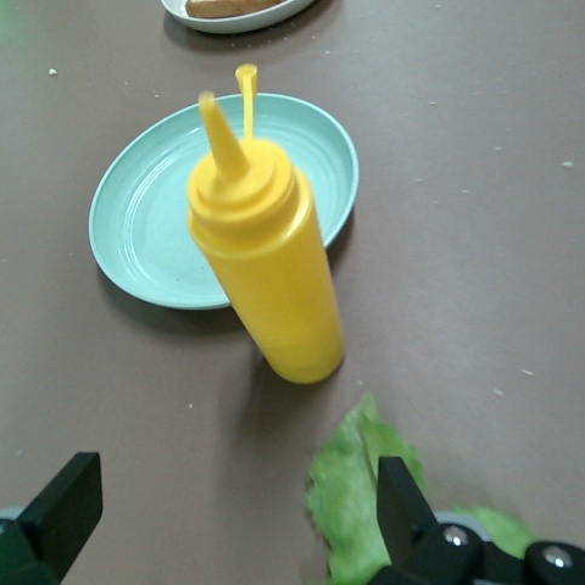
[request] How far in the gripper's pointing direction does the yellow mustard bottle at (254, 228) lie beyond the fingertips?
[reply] 0.01 m.
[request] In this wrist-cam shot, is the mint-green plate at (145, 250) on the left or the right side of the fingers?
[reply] Left.
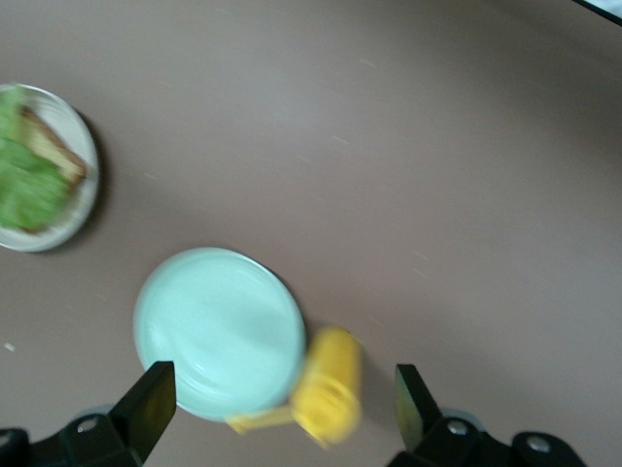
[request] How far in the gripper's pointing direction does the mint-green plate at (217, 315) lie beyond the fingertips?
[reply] 0.28 m.
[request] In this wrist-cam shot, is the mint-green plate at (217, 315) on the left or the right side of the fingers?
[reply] Left.
